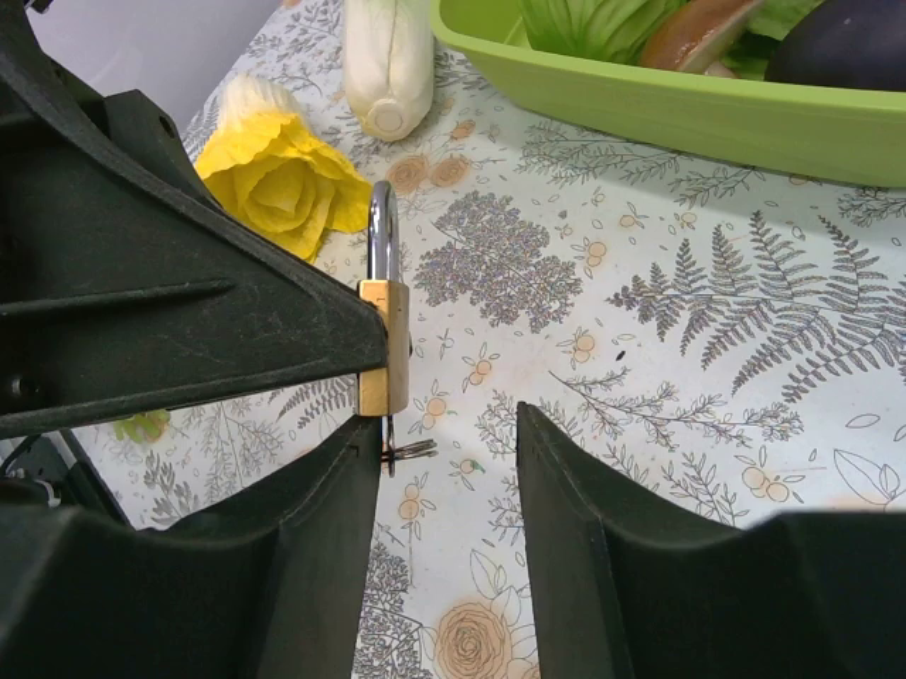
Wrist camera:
In mm, how far is the white vegetable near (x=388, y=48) from the fingertips along x, y and z, given camera axes x right, y down, z forward? Positive values mean it lies in that axis's positive direction from the fingertips.
-46, -235, 251
Please report the offset of the eggplant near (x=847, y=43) from the fingertips as a signed x, y, z triple in mm along the camera axes x right, y down, z forward.
163, -143, 77
